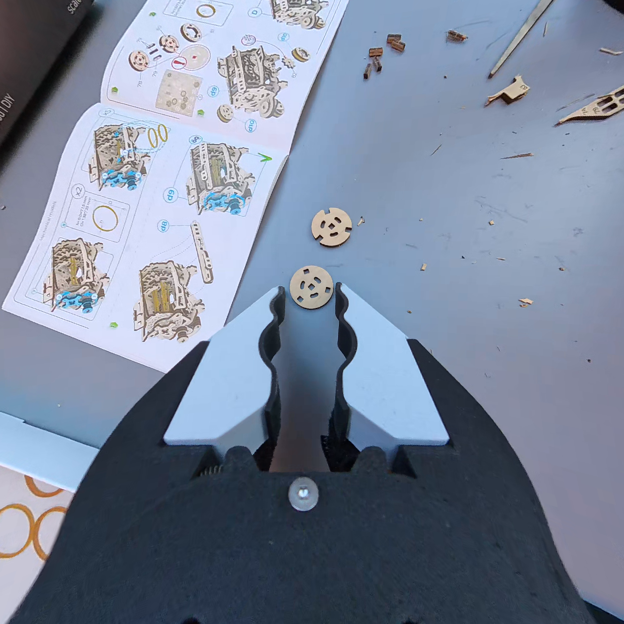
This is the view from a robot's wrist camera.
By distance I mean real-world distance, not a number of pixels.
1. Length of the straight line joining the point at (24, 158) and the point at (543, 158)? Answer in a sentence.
That's roughly 13.4 inches.
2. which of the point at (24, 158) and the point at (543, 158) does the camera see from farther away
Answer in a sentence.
The point at (24, 158) is further.
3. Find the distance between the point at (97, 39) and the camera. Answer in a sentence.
The depth is 7.5 inches.
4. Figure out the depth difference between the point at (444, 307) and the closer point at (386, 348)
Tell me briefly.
Roughly 2.4 inches.
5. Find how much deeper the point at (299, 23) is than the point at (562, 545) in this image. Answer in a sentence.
It's 2.0 inches deeper.
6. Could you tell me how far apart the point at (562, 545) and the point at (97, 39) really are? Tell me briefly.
Around 16.8 inches, point to point.
